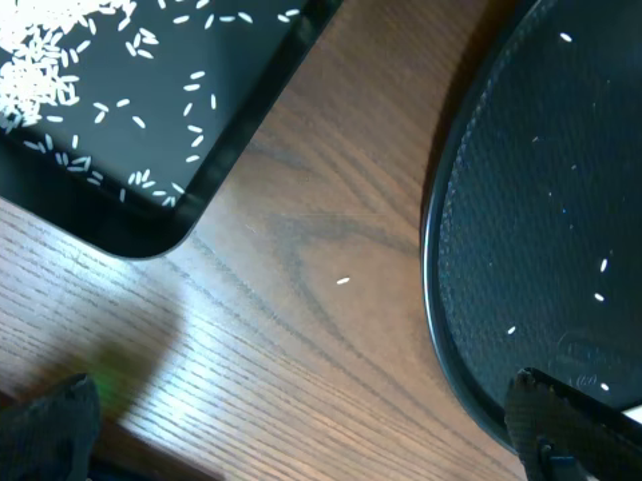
Report the distance the round black tray at pixel (582,175) lies ahead of the fingertips along the gripper's heading. (Unit: mm) 161 millimetres
The round black tray at pixel (582,175) right of the gripper? True or false? true
